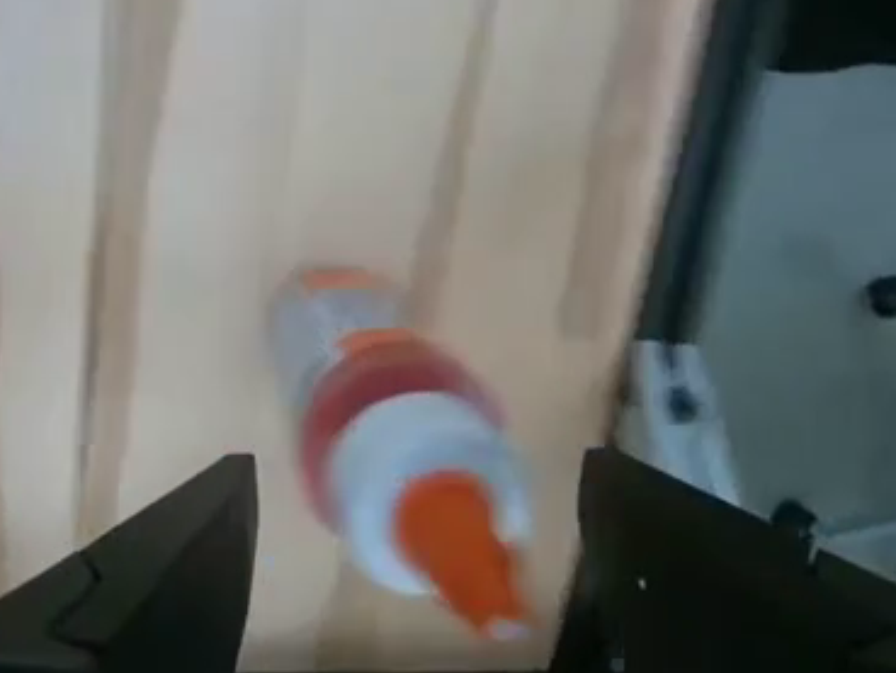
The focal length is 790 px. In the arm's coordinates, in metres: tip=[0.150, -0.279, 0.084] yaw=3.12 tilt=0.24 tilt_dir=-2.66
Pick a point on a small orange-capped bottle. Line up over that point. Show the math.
Small orange-capped bottle: at (389, 448)
Where the gripper would land: (430, 482)
Error right in the image: about -0.005 m
Error up in the image: about 0.004 m
Image right, in the arm's axes = (cos(yaw), sin(yaw)) = (cos(3.12), sin(3.12)) = (-1.000, 0.022)
Image up, in the arm's axes = (-sin(yaw), cos(yaw)) = (-0.022, -1.000)
Move = error right * image right + error up * image up = -0.005 * (-1.000, 0.022) + 0.004 * (-0.022, -1.000) = (0.005, -0.004) m
Target = tip + move = (0.150, -0.279) + (0.005, -0.004) = (0.155, -0.283) m
Length of the move = sqrt(0.005^2 + (-0.004)^2) = 0.006 m
Already lined up (within 0.02 m)? 0.006 < 0.02, so yes
